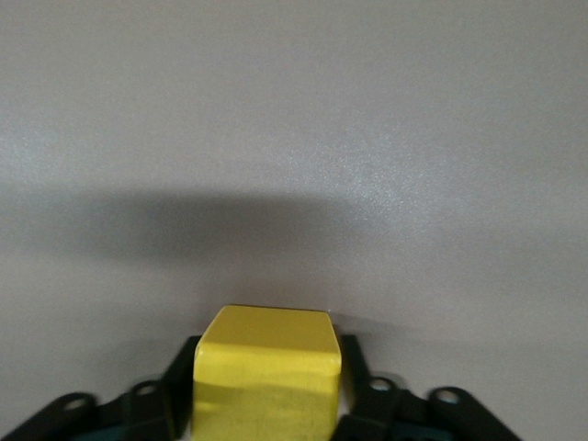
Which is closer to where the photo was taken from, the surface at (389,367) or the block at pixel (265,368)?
The block at pixel (265,368).

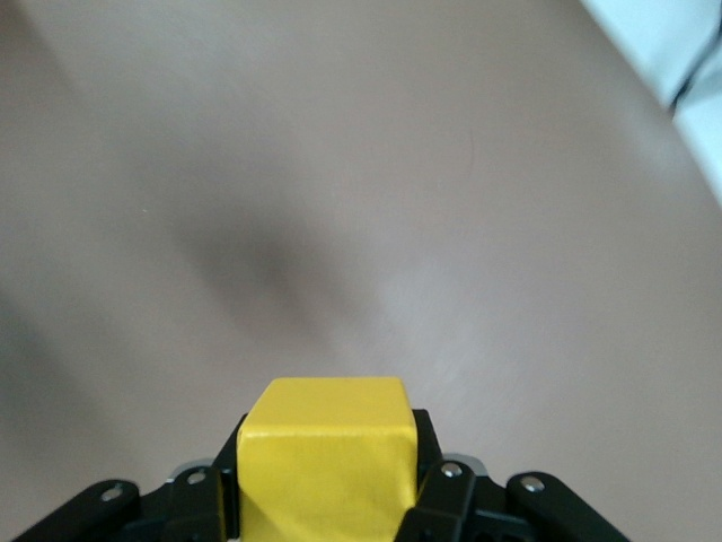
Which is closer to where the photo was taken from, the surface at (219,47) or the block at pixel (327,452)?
The block at pixel (327,452).

